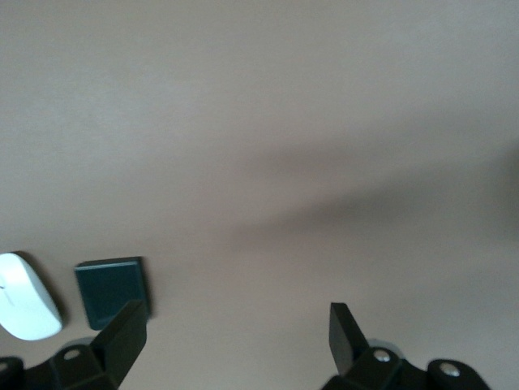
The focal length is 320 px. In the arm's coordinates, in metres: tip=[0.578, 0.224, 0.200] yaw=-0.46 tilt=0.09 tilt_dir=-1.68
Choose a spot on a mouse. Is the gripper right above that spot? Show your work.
Mouse: at (29, 314)
Going straight down, the gripper lands at: (244, 212)
Offset right in the image ≈ -0.257 m
Offset up in the image ≈ -0.117 m
Image right, in the arm's axes = (cos(yaw), sin(yaw)) = (cos(-0.46), sin(-0.46)) = (0.896, -0.444)
Image up, in the arm's axes = (-sin(yaw), cos(yaw)) = (0.444, 0.896)
Move = offset right × image right + offset up × image up = -0.257 × (0.896, -0.444) + (-0.117) × (0.444, 0.896) = (-0.282, 0.009) m
New position = tip + move = (0.578, 0.224) + (-0.282, 0.009) = (0.296, 0.233) m
Distance to move = √((-0.282)² + 0.009²) = 0.282 m
Lined up (within 0.02 m)? 0.282 ≥ 0.02, so no
